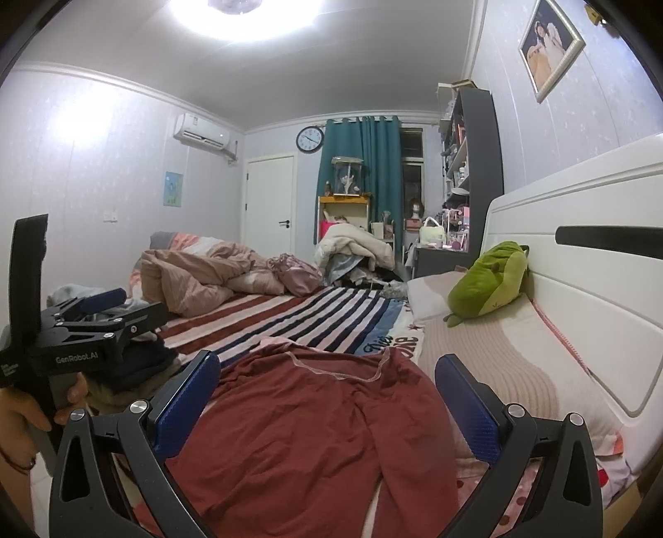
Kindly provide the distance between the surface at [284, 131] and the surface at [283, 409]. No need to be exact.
393 centimeters or so.
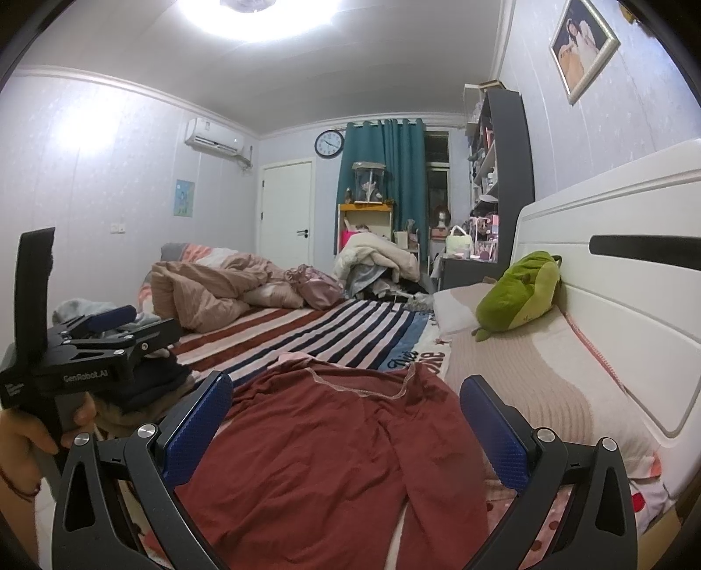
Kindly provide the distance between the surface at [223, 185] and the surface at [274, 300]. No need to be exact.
262 centimeters or so.
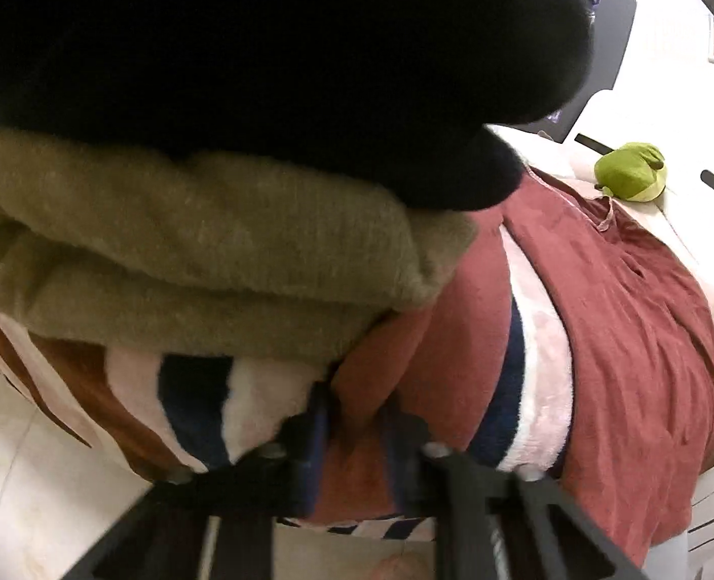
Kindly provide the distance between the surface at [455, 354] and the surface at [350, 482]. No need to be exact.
7 centimeters or so.
